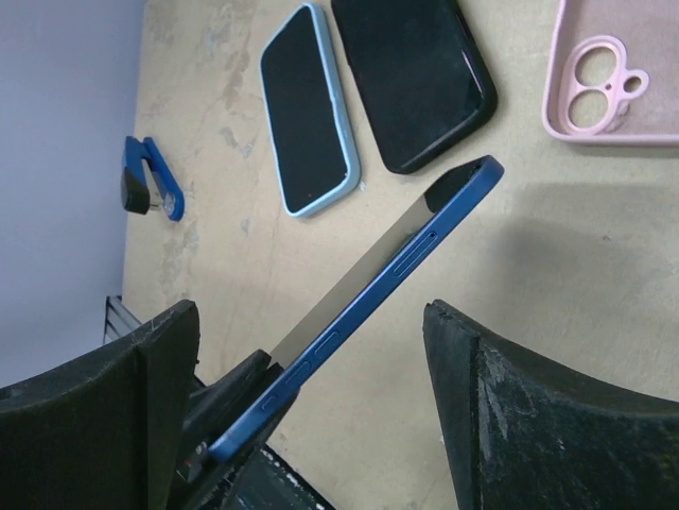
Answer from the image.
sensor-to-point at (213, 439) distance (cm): 16.4
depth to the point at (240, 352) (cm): 42.6
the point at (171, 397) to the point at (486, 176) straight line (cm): 11.5
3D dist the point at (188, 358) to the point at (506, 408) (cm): 8.8
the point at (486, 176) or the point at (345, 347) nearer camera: point at (486, 176)
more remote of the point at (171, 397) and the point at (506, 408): point at (171, 397)
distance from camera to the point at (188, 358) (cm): 13.2
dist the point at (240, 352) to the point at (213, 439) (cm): 26.8
